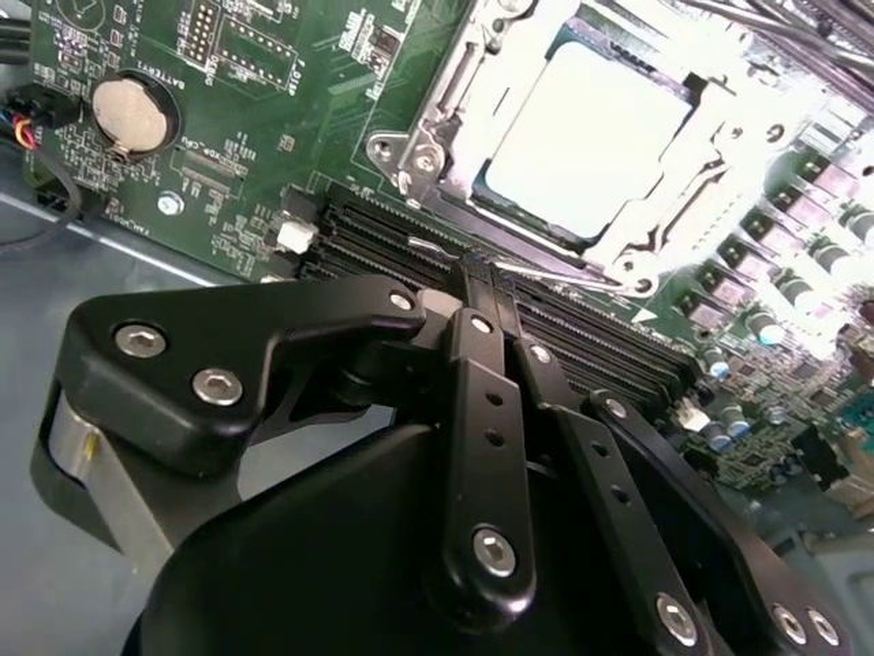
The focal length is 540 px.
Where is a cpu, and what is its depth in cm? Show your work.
Pixel: (587, 129)
Endpoints: (546, 221), (629, 70)
Span in the image = sqrt((629 - 546)^2 + (221 - 70)^2) = 172 px
Real span ≈ 4.4 cm
Depth = focal length * real span / span in the image = 540 * 4.4 / 172 = 13.8 cm
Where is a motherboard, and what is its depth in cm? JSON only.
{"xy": [246, 81], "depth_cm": 14.7}
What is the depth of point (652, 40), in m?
0.14
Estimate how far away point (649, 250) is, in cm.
16.6
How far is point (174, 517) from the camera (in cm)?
6.5
